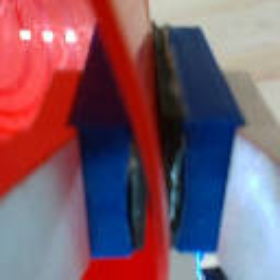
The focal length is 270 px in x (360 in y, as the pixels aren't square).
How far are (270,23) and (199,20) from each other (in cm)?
7.1

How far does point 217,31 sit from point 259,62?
57 mm

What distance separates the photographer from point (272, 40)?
0.935 ft

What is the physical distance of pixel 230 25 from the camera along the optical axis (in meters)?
0.277

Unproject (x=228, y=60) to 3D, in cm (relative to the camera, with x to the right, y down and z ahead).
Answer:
(9.6, -6.5, 29.6)

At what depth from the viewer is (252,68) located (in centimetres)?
30.2

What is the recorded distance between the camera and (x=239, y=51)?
0.956ft

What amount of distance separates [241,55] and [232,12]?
40mm

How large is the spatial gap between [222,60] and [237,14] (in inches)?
1.52

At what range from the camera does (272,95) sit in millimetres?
320

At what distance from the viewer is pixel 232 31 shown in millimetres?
280

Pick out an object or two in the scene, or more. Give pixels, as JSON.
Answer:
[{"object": "dish", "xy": [134, 121]}]

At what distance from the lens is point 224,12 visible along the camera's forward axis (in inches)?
10.67

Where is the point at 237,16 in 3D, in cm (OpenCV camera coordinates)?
(9.7, -9.2, 27.3)

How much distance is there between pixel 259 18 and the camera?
273 millimetres
